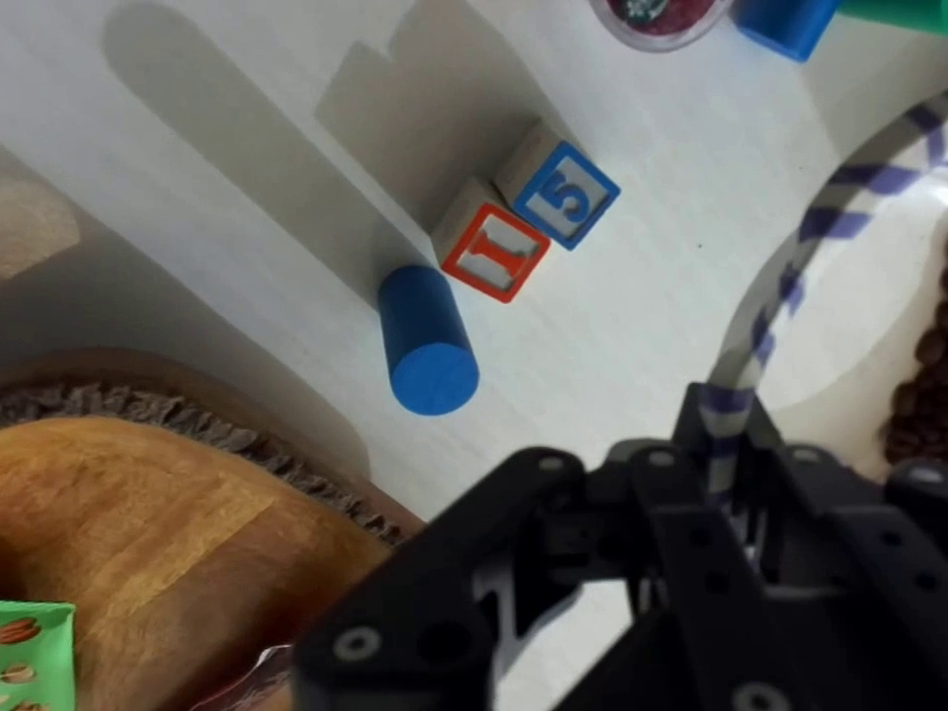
Q1. depth of the green packet
1: 10.7 inches 2: 20.5 inches 3: 5.6 inches
A1. 1

Q2. I need the width of the blue cylinder.
1: 0.3 inches 2: 0.6 inches 3: 1.1 inches 4: 0.2 inches
A2. 3

Q3. At what distance from the camera does the blue cylinder appear?
1: 5.0 inches 2: 9.1 inches
A3. 2

Q4. Work out how far the brown wooden dish is from the camera's viewpoint.
1: 18.4 inches 2: 31.6 inches 3: 10.7 inches
A4. 3

